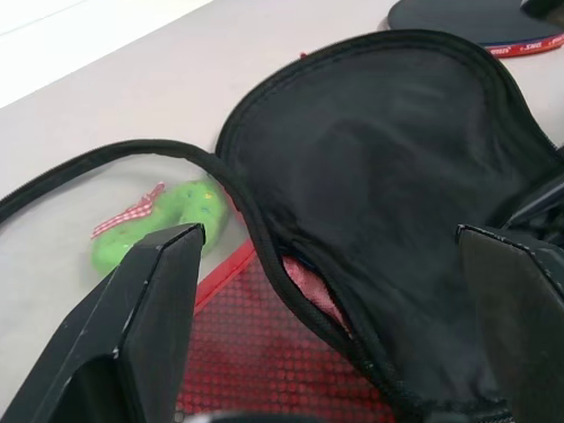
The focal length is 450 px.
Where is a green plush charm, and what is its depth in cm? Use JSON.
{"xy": [199, 201], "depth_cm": 23.6}
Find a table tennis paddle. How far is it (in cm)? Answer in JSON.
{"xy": [432, 9], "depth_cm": 40.6}
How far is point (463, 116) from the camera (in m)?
0.267
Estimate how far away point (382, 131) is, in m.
0.267
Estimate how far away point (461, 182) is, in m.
0.232
